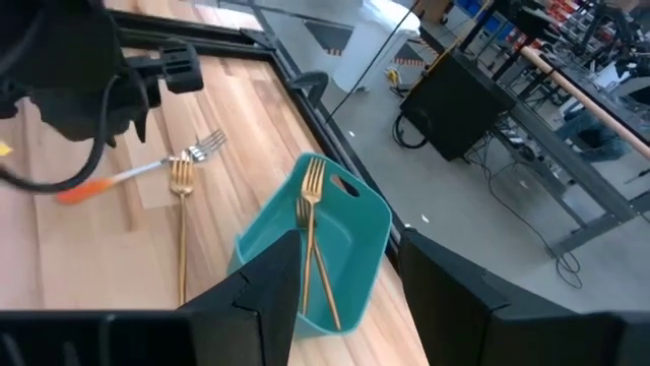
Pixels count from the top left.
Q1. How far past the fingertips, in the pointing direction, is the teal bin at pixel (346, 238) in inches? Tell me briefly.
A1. Still 12.5 in.

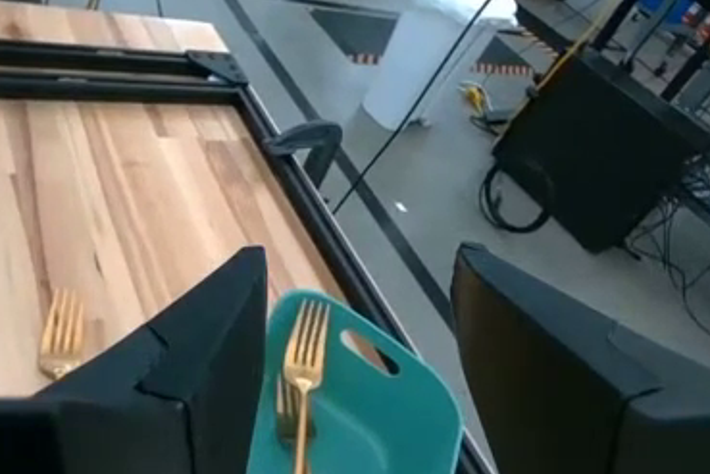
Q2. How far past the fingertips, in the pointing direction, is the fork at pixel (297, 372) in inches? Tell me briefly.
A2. Still 9.6 in.

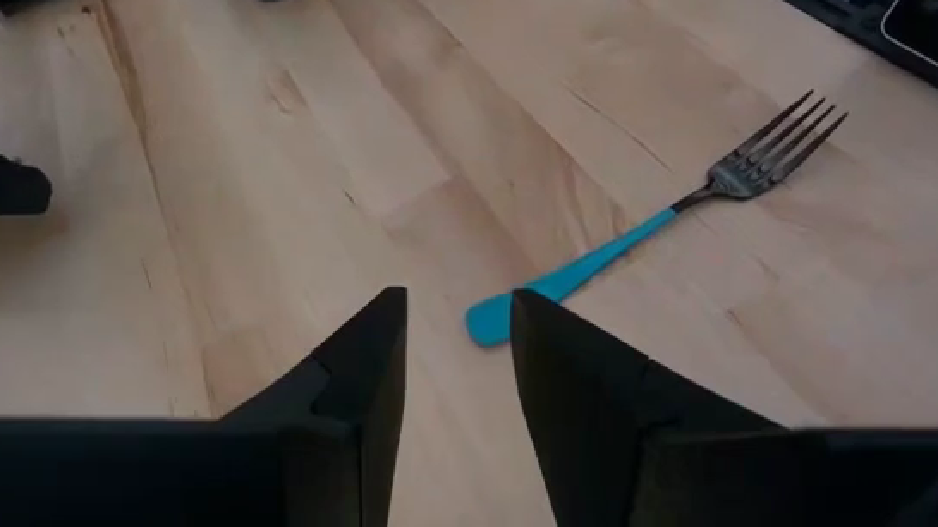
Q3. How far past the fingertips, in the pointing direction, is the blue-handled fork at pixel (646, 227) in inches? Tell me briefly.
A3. Still 4.6 in.

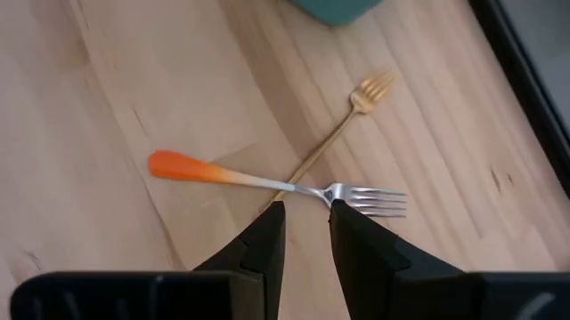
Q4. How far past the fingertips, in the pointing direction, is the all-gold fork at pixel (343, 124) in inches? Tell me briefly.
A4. Still 6.3 in.

